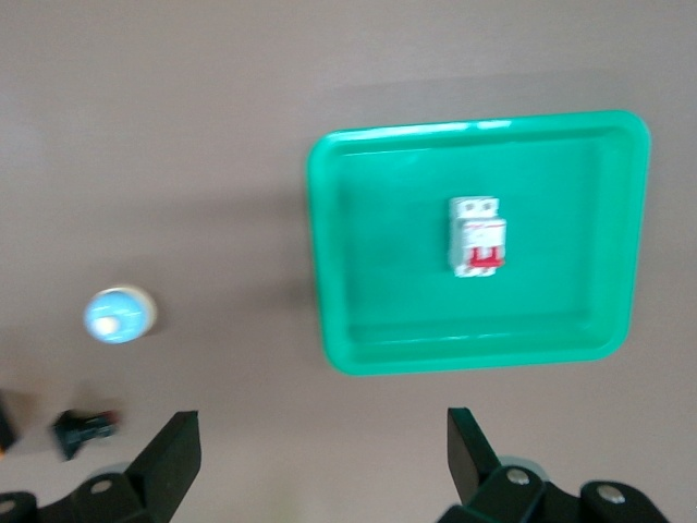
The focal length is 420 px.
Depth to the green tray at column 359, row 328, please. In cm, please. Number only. 48.7
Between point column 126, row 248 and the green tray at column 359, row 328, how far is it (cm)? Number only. 27.5
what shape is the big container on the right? Rectangle with rounded corners
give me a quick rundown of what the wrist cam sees A green tray sits on a plain greyish surface with a white and red circuit breaker inside it. To the left there's a small round item with a light blue top, and a small dark object below that. Black gripper fingers show along the bottom edge.
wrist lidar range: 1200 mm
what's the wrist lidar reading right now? The wrist lidar is reading 1200 mm.
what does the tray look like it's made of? Glossy plastic, by the look of it
